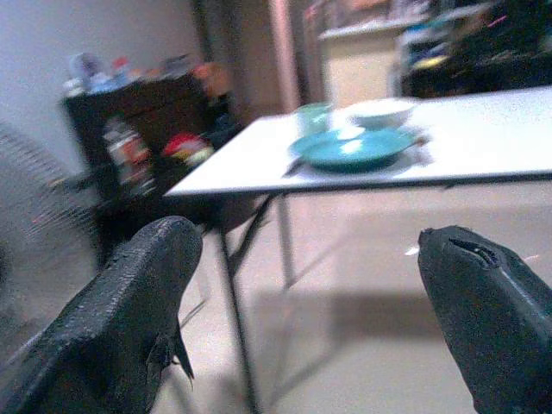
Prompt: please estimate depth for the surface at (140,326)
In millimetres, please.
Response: About 65 millimetres from the camera.

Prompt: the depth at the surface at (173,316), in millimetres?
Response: That's 79 millimetres.

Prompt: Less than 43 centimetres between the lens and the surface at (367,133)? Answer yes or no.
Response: no

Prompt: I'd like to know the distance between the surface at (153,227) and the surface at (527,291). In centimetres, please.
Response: Around 8 centimetres.

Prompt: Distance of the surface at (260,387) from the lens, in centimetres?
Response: The depth is 96 centimetres.

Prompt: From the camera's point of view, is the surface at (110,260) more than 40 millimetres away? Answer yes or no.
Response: yes

